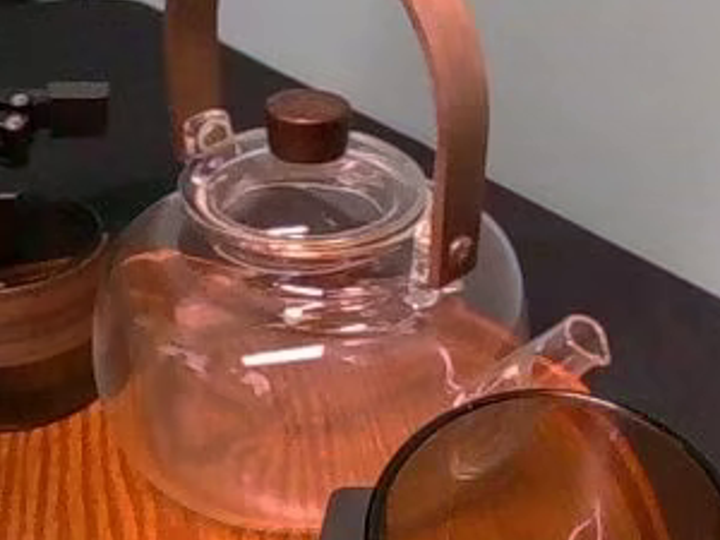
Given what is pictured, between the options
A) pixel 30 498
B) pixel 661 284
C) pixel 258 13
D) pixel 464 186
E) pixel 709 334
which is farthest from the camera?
pixel 258 13

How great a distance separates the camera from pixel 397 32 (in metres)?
0.579

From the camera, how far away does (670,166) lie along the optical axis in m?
0.441

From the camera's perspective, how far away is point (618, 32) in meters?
0.443

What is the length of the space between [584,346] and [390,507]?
10.1 centimetres

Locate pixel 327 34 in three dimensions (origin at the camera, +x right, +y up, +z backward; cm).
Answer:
(-2.0, 15.8, -63.9)

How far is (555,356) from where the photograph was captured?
10.03 inches

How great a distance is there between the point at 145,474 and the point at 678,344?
0.224m

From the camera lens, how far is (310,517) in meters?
0.289

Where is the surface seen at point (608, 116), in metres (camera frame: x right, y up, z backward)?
(0.125, 0.078, -0.464)

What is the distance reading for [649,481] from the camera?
180 millimetres

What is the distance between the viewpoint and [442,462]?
0.184 m

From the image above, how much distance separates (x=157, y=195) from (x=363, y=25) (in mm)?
180

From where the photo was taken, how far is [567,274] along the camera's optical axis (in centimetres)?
45.0

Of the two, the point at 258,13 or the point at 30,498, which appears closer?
the point at 30,498

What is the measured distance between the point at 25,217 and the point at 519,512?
0.246m

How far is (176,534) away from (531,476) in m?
0.150

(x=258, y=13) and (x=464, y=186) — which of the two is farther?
(x=258, y=13)

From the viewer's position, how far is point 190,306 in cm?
29.0

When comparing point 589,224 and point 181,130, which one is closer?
point 181,130

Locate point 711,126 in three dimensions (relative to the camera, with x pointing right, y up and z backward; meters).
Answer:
(0.161, 0.066, -0.415)

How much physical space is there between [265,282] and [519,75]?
27.3 centimetres

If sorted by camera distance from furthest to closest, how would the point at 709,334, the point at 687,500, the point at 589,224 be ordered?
the point at 589,224 > the point at 709,334 > the point at 687,500
